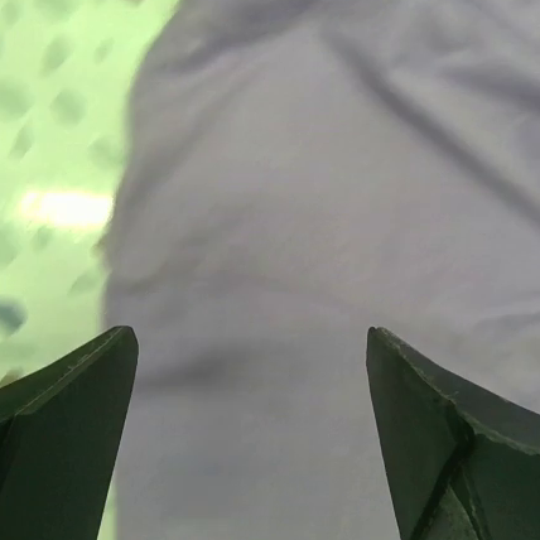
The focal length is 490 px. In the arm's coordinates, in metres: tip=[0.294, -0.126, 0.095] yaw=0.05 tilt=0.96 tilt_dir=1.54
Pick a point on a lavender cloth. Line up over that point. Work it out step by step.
Lavender cloth: at (415, 143)
Going straight down, the gripper lands at: (236, 329)
Error right in the picture ~ 0.086 m
Error up in the picture ~ 0.091 m
Picture right, in the arm's axes = (cos(yaw), sin(yaw)) = (cos(0.05), sin(0.05)) = (0.999, 0.050)
Picture up, in the arm's axes = (-sin(yaw), cos(yaw)) = (-0.050, 0.999)
Move = error right * picture right + error up * picture up = 0.086 * (0.999, 0.050) + 0.091 * (-0.050, 0.999) = (0.081, 0.095) m
New position = tip + move = (0.294, -0.126) + (0.081, 0.095) = (0.375, -0.031) m
Distance to move = sqrt(0.081**2 + 0.095**2) = 0.125 m
Lined up already (within 0.02 m)? 0.125 >= 0.02, so no
